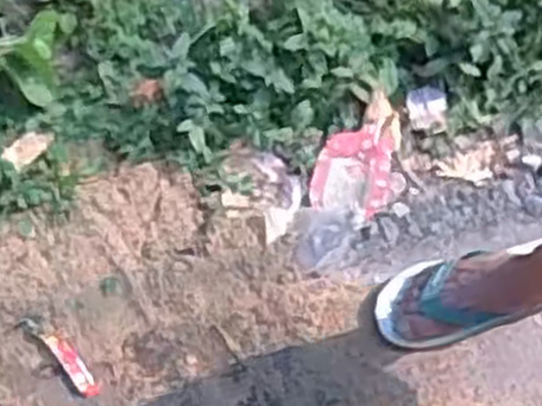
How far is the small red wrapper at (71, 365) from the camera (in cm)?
120.8
